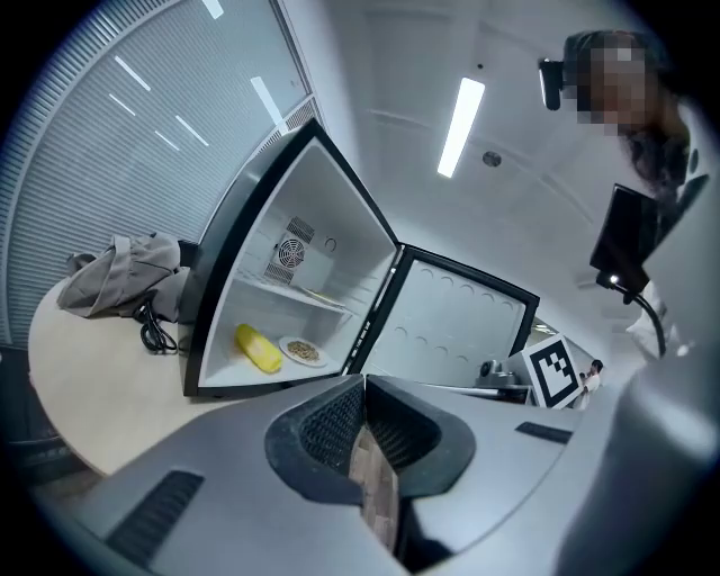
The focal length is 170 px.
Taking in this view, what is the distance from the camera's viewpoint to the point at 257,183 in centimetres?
17.3

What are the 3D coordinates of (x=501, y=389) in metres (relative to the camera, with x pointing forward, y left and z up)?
(0.105, -0.117, -0.084)

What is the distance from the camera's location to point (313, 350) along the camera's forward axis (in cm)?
47.7

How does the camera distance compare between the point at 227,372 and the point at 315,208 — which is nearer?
the point at 227,372

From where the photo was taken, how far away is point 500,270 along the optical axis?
8.051 feet

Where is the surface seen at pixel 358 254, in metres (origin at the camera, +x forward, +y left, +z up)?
(0.552, 0.010, 0.114)

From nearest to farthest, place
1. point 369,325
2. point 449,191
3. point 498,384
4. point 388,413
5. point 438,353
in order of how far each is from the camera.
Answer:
point 388,413, point 498,384, point 438,353, point 369,325, point 449,191

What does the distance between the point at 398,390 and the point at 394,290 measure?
393 mm

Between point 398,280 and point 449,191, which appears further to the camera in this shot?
point 449,191

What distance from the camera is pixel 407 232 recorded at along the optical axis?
287.2cm

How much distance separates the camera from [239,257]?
0.19 meters

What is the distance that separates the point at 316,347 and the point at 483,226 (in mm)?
3327

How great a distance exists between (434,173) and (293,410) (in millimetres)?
3463

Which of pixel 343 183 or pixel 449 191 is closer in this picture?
pixel 343 183

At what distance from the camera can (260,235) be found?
376 mm

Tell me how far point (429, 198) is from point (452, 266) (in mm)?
3054

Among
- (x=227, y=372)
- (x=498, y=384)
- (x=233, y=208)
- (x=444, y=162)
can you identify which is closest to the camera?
(x=498, y=384)

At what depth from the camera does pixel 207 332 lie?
17.8 cm

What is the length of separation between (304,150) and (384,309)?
15.64 inches

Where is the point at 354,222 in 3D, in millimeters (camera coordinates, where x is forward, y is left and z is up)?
(424, 17, 175)

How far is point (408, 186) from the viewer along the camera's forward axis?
9.587 feet

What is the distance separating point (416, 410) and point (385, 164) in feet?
12.08

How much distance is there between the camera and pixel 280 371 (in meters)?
0.33
